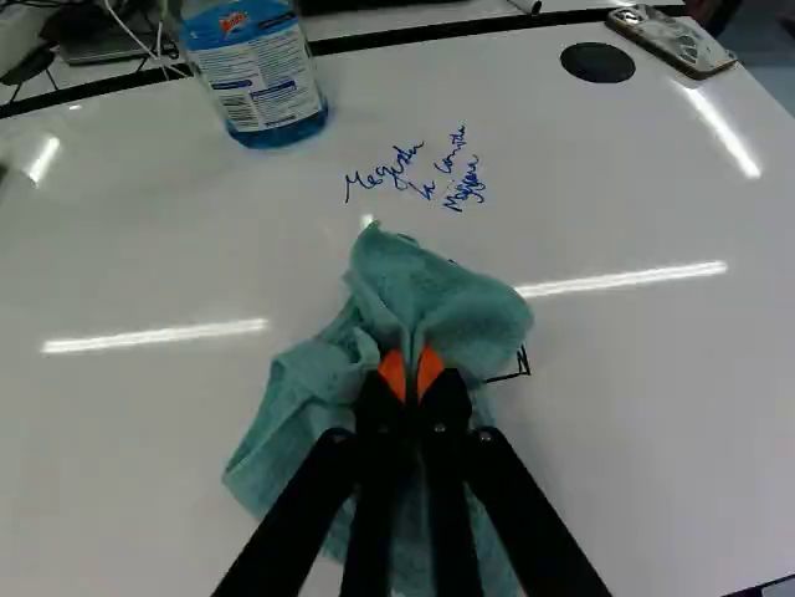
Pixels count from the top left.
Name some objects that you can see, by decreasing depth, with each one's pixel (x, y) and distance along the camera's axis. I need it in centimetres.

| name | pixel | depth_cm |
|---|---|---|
| black round disc | [595, 62] | 36.2 |
| smartphone | [692, 51] | 35.1 |
| blue cleaning liquid bottle | [252, 57] | 25.2 |

